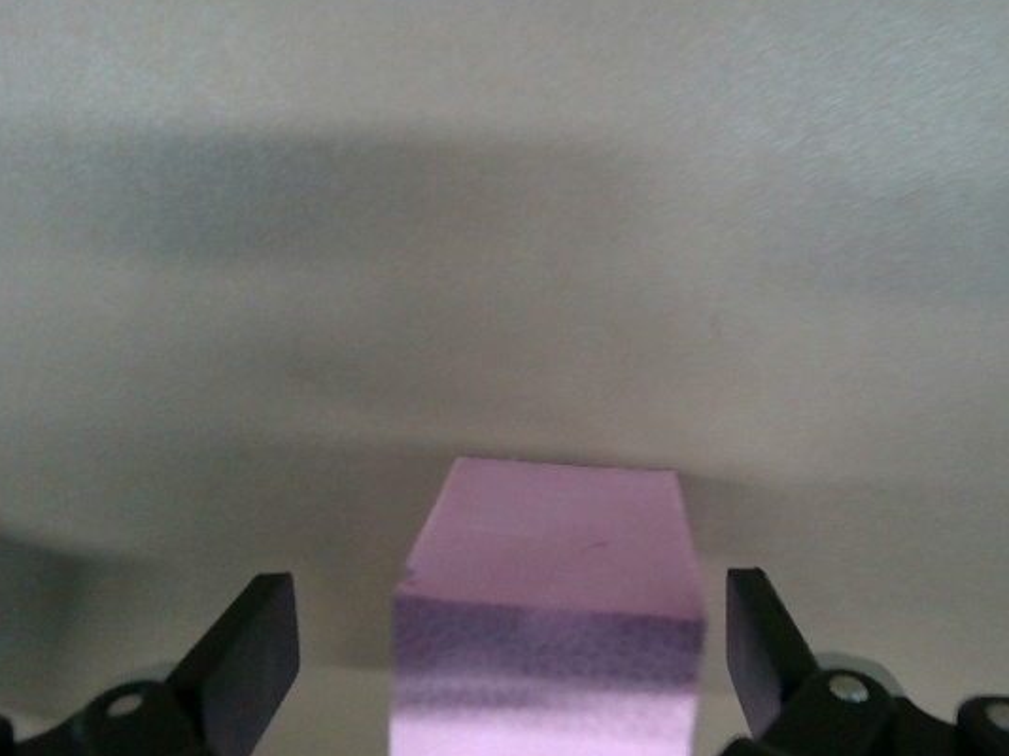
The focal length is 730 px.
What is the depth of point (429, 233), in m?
0.186
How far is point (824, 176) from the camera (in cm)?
17.9
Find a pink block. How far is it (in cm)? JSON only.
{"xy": [550, 609], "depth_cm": 13.7}
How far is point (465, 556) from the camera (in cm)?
15.2
